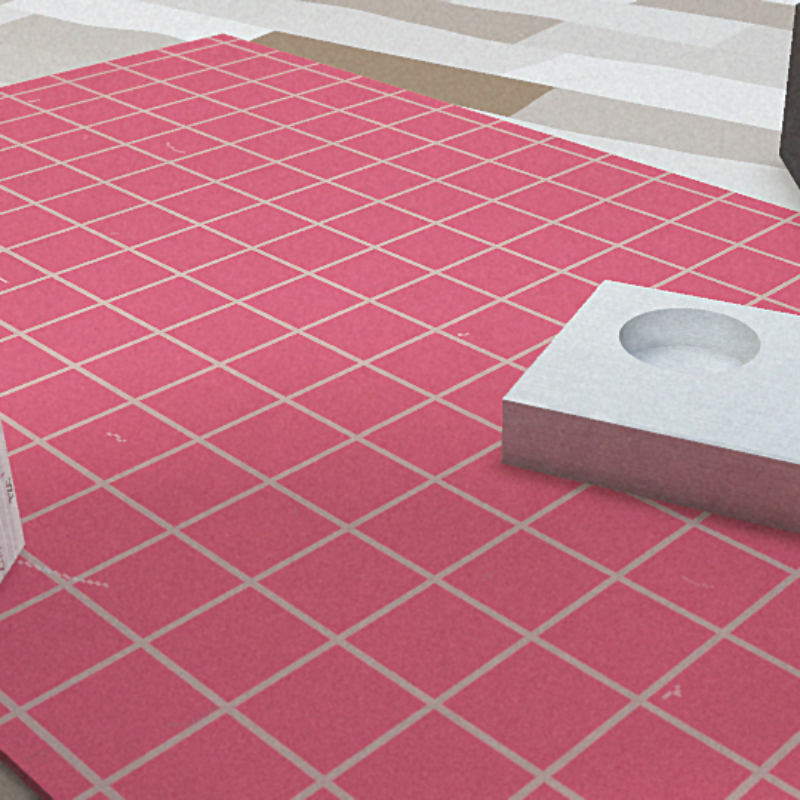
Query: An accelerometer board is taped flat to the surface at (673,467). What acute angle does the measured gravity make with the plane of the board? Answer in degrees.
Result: About 0 degrees.
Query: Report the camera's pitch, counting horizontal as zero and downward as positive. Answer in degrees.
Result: About 30 degrees.
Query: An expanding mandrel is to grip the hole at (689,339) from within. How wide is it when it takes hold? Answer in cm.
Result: About 3 centimetres.
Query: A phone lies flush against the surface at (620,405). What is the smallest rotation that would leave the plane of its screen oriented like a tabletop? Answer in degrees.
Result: About 0 degrees.
